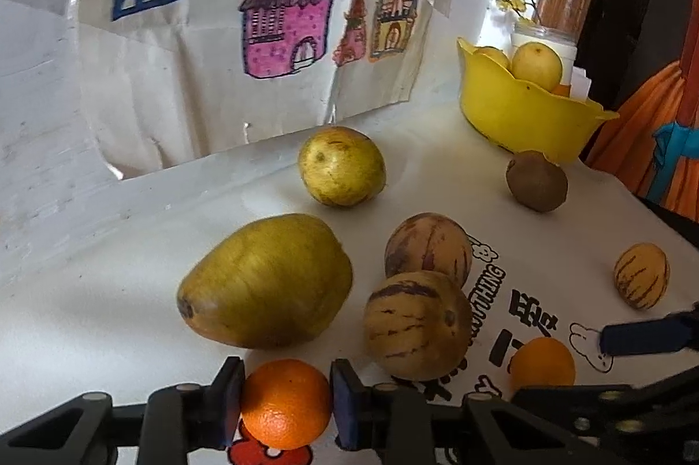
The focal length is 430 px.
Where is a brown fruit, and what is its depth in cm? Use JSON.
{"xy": [425, 240], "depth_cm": 20.6}
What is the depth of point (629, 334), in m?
0.177
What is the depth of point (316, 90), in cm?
27.8
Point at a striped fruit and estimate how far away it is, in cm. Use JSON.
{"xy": [419, 316], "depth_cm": 16.3}
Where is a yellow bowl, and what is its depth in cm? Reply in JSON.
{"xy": [518, 116], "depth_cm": 39.3}
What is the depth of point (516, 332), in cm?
22.3
